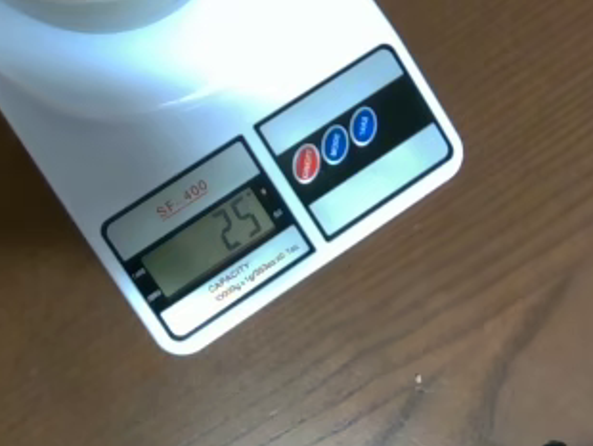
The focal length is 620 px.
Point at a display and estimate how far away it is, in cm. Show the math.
Position in the image: (236, 221)
Edge pixels: (153, 279), (261, 206)
Apparent size = sqrt((261 - 153)^2 + (279 - 206)^2) = 130 px
Physical size: about 5.2 cm
Distance = focal length * physical size / apparent size = 620 * 5.2 / 130 = 24.8 cm
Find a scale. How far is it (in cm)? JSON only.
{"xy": [236, 133], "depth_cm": 24.8}
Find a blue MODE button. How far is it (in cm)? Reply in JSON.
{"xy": [335, 144], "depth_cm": 25.3}
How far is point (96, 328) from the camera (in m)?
0.258
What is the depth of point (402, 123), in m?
0.257
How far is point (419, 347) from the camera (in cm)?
26.7
